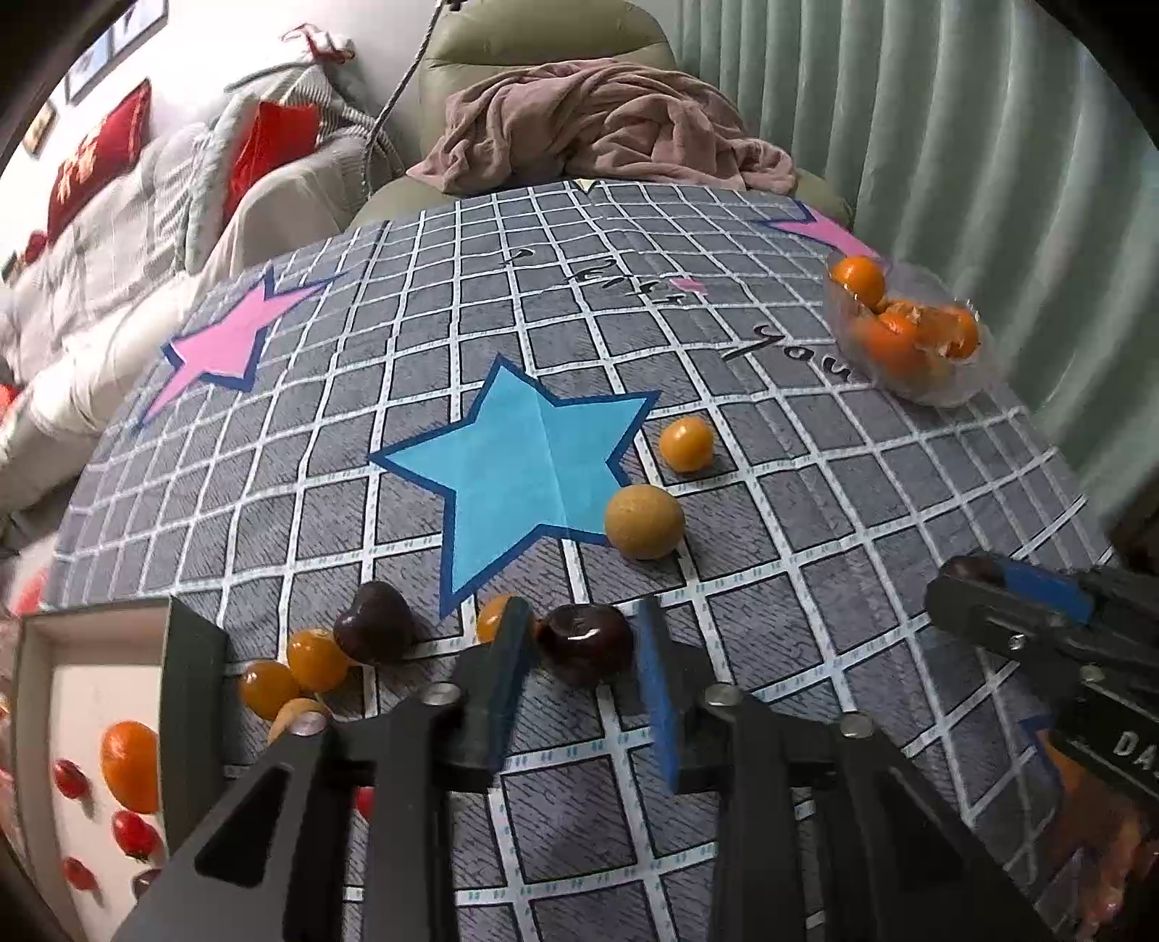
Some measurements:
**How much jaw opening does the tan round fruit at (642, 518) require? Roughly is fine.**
3 centimetres

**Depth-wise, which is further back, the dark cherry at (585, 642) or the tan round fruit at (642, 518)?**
The tan round fruit

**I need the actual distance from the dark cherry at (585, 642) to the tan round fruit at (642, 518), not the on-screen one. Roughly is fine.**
4 centimetres

